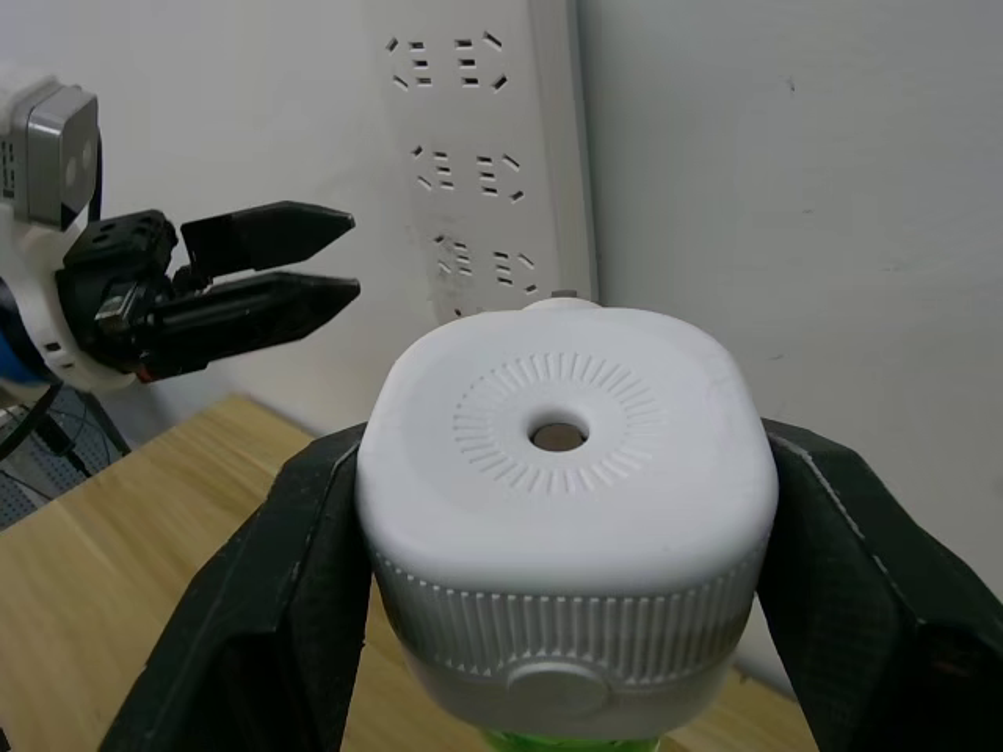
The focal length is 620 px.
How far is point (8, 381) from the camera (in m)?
0.239
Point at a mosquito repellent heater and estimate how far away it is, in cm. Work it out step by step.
Pixel: (564, 500)
Edge pixels: (361, 525), (771, 525)
Apparent size = 771 - 361 = 410 px
Actual size: about 4.9 cm
Distance = focal length * actual size / apparent size = 620 * 4.9 / 410 = 7.4 cm
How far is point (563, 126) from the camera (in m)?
0.249
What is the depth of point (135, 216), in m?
0.248
